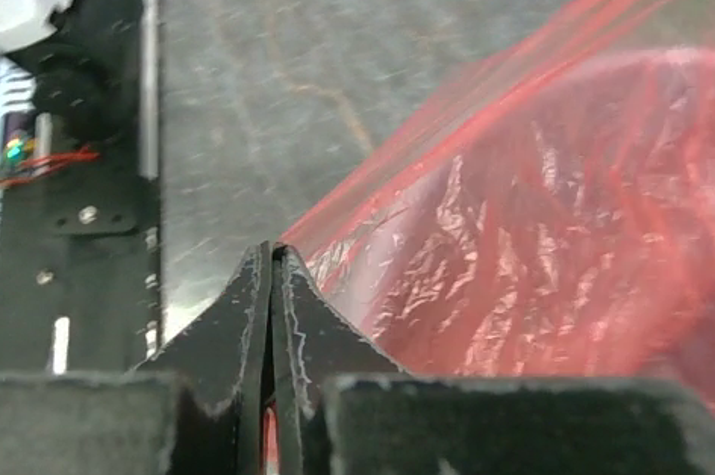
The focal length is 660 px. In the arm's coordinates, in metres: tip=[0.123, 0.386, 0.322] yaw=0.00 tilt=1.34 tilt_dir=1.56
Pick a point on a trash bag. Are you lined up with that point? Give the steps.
Trash bag: at (636, 206)
Spot straight below the gripper: (260, 417)
Gap right in the picture ≈ 0.131 m
Gap up in the picture ≈ 0.044 m
Picture right, in the arm's axes = (cos(yaw), sin(yaw)) = (cos(0.00), sin(0.00)) = (1.000, 0.000)
Picture up, in the arm's axes = (-sin(yaw), cos(yaw)) = (0.000, 1.000)
Move = gap right * picture right + gap up * picture up = 0.131 * (1.000, 0.000) + 0.044 * (0.000, 1.000) = (0.131, 0.044) m
New position = tip + move = (0.123, 0.386) + (0.131, 0.044) = (0.254, 0.430) m
Length of the move = sqrt(0.131^2 + 0.044^2) = 0.138 m
Lined up (within 0.02 m)? 0.138 >= 0.02, so no
